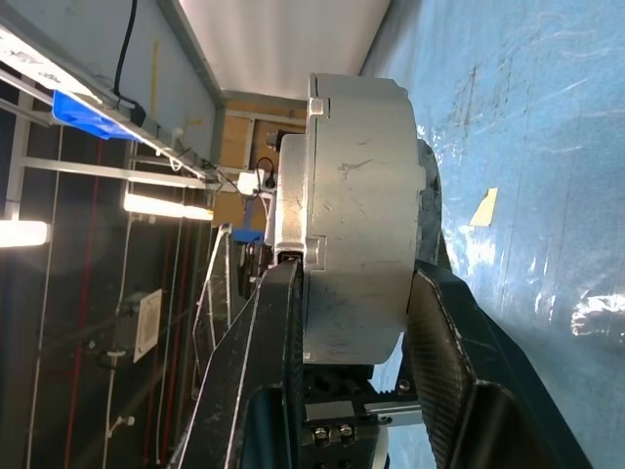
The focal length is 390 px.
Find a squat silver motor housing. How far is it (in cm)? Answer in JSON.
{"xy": [350, 175], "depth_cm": 8.9}
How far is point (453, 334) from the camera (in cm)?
6.7
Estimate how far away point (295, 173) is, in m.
0.104
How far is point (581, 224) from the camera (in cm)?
16.6
